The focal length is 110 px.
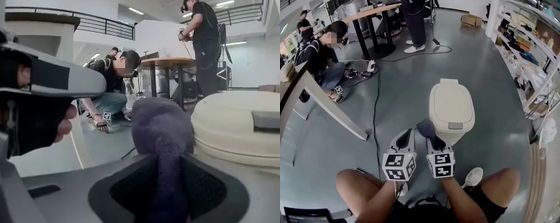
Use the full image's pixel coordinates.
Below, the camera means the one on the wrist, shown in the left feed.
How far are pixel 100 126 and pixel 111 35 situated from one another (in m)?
5.293

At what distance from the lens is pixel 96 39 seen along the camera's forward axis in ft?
14.848

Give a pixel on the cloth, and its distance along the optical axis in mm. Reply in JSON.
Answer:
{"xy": [161, 126], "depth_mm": 111}

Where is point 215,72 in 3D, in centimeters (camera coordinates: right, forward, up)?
(85.7, 108.2, 44.2)

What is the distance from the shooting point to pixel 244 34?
2626 millimetres

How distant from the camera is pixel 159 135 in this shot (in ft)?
0.354

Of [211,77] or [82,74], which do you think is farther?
[211,77]

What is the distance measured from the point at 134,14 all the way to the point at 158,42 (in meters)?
3.542

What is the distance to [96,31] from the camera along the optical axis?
4.472 metres

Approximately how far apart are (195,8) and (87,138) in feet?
6.261

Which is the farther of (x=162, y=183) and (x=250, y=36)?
(x=250, y=36)

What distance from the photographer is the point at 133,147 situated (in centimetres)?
82.9

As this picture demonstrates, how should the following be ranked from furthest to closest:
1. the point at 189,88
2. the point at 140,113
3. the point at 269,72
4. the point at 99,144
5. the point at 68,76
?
the point at 269,72
the point at 189,88
the point at 99,144
the point at 140,113
the point at 68,76

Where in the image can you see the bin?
(265, 134)

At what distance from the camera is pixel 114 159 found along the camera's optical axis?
70.9 cm

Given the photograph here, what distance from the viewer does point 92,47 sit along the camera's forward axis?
16.152 feet

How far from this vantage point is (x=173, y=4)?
17.166 ft

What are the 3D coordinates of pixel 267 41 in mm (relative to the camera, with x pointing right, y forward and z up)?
(5114, 2288, 2853)

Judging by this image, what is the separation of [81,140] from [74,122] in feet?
0.321
